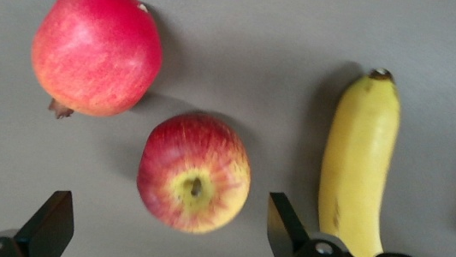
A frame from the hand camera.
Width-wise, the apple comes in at 6.8 cm.
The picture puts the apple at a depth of 19.5 cm.
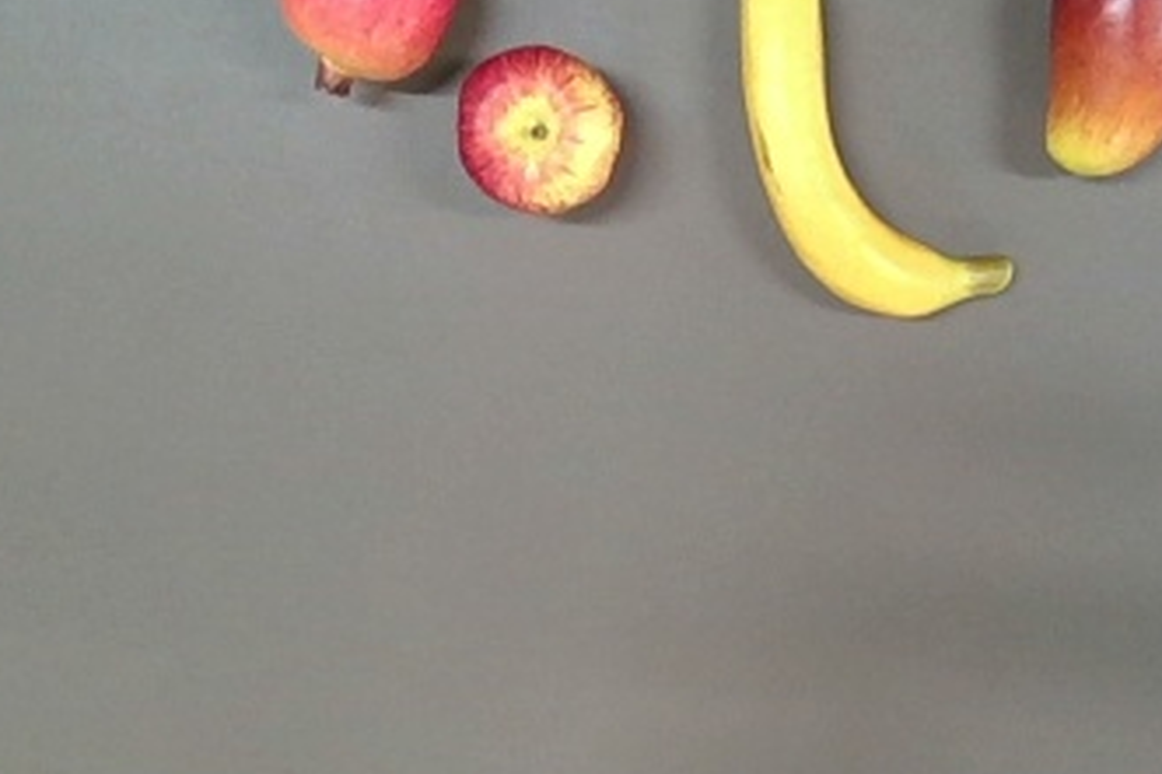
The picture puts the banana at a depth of 60.5 cm.
